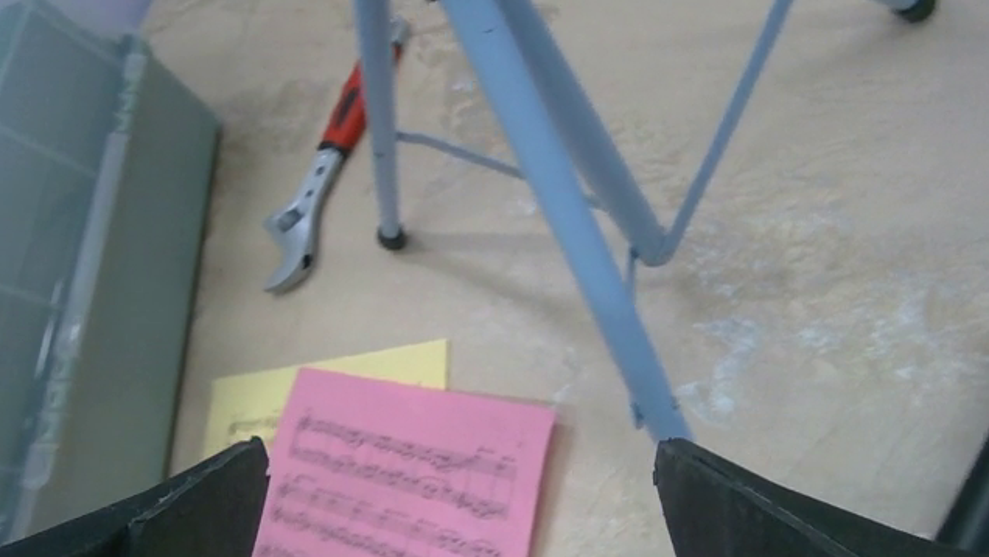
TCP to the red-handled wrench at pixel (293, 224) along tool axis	35.0 centimeters
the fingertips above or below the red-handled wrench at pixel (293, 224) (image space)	below
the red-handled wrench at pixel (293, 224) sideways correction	13.5 centimeters left
